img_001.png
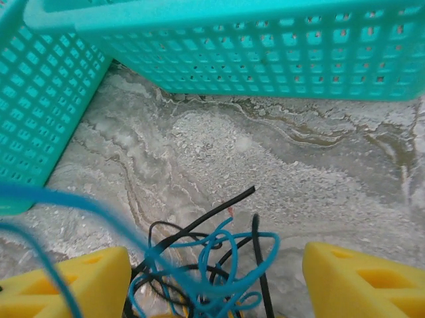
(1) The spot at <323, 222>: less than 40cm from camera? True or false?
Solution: true
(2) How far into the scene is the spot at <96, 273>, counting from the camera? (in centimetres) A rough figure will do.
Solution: 7cm
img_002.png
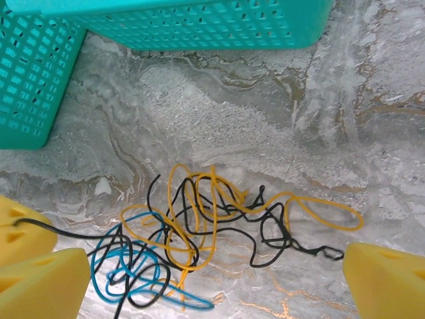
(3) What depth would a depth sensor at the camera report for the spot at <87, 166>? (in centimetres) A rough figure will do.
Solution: 27cm
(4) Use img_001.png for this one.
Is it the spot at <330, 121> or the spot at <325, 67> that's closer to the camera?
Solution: the spot at <325, 67>
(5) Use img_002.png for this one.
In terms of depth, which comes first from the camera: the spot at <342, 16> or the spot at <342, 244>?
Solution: the spot at <342, 244>
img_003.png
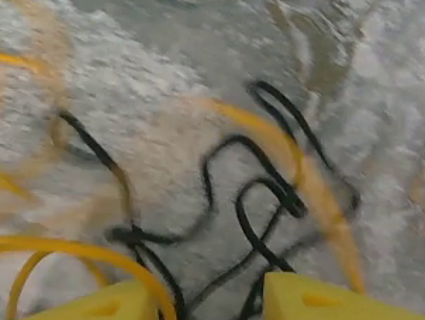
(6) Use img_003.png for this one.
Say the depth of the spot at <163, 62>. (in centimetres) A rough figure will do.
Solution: 14cm
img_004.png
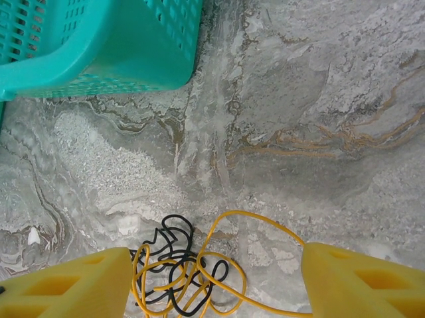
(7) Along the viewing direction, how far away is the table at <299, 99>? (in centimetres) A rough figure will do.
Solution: 16cm
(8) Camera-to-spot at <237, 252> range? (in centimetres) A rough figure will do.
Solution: 16cm
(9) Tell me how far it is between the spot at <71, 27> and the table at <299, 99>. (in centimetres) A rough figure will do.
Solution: 26cm
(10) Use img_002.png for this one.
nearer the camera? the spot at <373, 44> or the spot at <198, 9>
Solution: the spot at <198, 9>
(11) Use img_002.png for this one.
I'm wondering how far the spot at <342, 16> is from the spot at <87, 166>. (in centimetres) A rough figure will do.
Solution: 27cm
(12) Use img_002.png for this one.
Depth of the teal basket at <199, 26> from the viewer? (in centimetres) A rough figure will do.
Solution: 19cm
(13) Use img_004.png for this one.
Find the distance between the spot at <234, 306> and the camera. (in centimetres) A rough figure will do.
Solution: 16cm
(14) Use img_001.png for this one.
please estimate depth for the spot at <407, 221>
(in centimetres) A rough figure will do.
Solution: 13cm
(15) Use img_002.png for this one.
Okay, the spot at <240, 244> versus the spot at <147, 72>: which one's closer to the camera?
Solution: the spot at <240, 244>
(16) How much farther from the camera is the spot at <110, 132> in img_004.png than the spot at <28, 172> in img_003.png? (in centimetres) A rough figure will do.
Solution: 10cm
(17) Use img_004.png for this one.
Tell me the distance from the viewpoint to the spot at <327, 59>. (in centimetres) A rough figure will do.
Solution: 15cm
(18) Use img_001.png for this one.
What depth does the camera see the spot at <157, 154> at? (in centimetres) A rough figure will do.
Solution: 21cm
